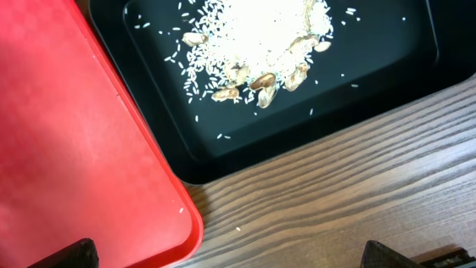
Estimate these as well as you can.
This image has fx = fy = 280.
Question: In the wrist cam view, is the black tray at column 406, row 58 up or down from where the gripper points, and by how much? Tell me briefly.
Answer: Looks like 46 millimeters up.

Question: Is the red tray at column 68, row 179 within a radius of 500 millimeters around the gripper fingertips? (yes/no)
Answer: Yes.

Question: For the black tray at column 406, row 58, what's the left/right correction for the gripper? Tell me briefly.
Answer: That's 158 millimeters right.

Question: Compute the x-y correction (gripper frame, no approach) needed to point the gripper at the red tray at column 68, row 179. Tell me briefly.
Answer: Move 180 millimeters left and 83 millimeters down.

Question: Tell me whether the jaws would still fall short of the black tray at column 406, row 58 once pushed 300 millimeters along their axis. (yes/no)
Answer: No.

